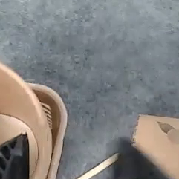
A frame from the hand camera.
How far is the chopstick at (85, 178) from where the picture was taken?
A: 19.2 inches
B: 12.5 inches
B
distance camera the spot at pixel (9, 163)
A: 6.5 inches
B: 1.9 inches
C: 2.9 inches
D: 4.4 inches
D
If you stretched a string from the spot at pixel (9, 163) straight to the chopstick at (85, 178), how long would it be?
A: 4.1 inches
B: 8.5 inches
B
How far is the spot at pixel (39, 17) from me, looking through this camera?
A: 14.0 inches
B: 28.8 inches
A
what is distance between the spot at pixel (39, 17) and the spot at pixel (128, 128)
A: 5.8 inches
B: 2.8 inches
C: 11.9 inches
A
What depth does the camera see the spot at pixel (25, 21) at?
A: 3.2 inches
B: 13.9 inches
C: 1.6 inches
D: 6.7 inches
B
